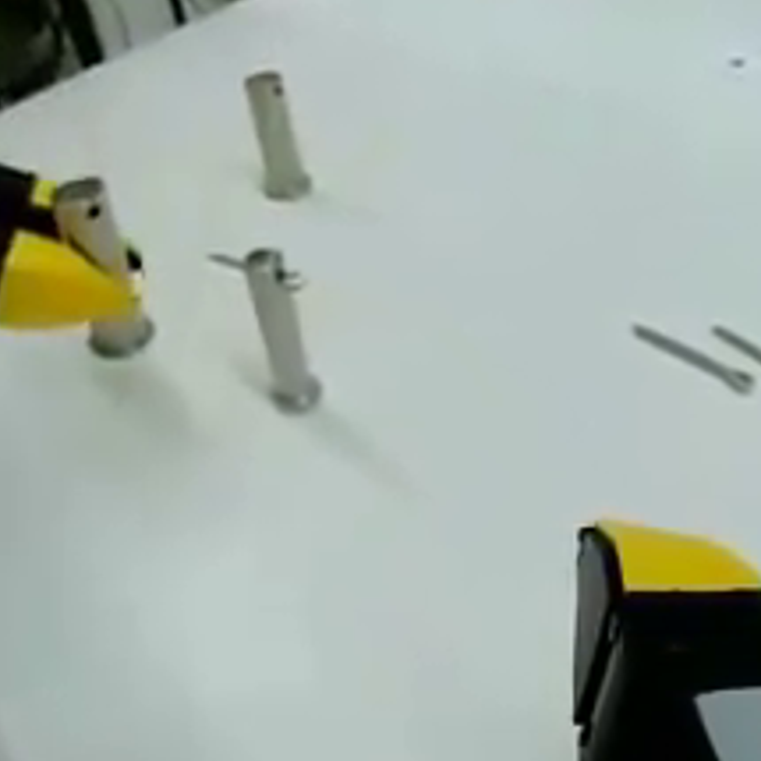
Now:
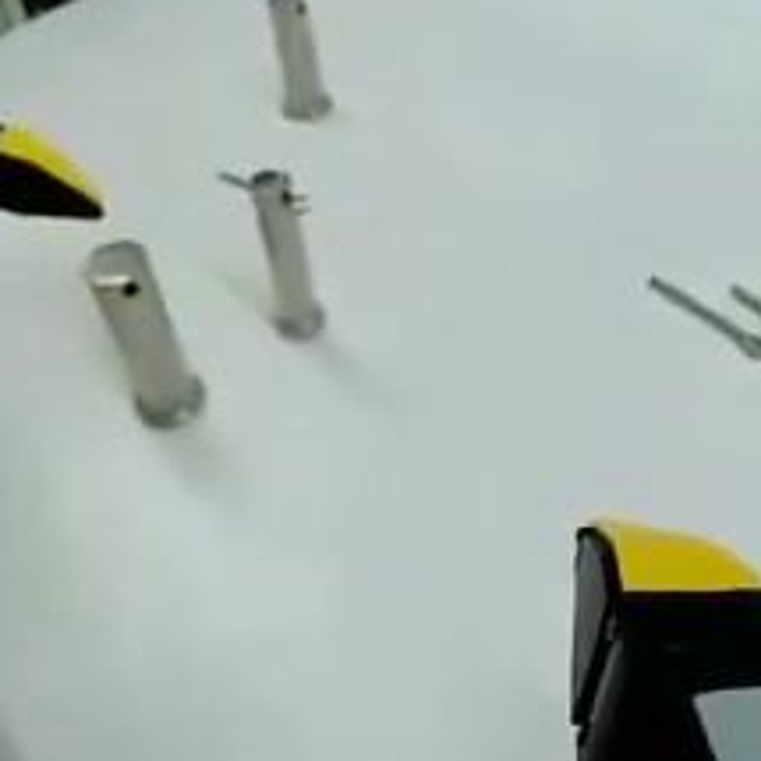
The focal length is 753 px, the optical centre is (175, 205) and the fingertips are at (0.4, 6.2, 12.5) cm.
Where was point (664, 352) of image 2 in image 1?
[649, 394]
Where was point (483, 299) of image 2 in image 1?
[471, 360]
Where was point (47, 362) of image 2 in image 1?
[47, 438]
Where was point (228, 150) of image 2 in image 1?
[214, 232]
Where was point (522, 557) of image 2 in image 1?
[515, 600]
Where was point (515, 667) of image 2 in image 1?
[513, 703]
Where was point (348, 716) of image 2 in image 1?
[361, 759]
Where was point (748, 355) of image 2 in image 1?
[734, 390]
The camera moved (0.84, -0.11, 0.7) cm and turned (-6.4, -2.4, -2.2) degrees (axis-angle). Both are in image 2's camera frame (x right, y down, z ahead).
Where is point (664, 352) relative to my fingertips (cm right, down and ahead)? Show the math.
Same point in image 1: (649, 394)
Lens distortion: too large to triangulate
Estimated depth ≈ 20.6 cm
Right of the camera ≈ 16.0 cm
Down from the camera ≈ 4.8 cm
Offset = (right, down, depth) - fingertips = (16.0, 4.8, 20.6) - (0.4, 6.2, 12.5) = (15.6, -1.4, 8.1) cm
Between the fingers? no
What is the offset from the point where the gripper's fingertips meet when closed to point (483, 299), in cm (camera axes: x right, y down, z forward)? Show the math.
Same point in image 1: (471, 360)
Lens distortion: too large to triangulate
Estimated depth ≈ 24.9 cm
Right of the camera ≈ 10.8 cm
Down from the camera ≈ 3.3 cm
Offset = (right, down, depth) - fingertips = (10.8, 3.3, 24.9) - (0.4, 6.2, 12.5) = (10.4, -2.9, 12.4) cm
Between the fingers? no
